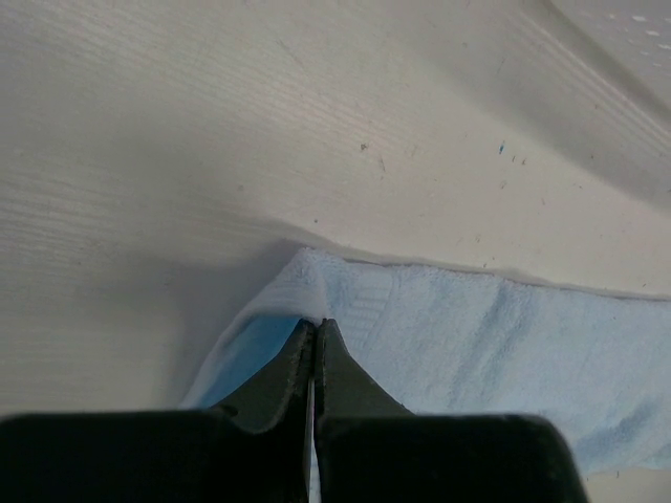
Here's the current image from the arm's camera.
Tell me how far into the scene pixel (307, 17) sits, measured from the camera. 0.148 meters
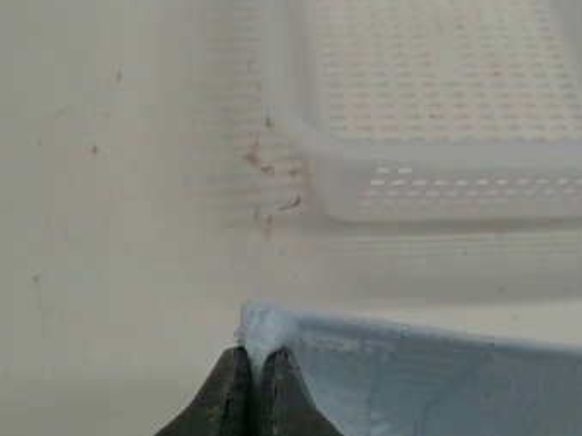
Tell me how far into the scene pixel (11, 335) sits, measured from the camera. 0.327 meters
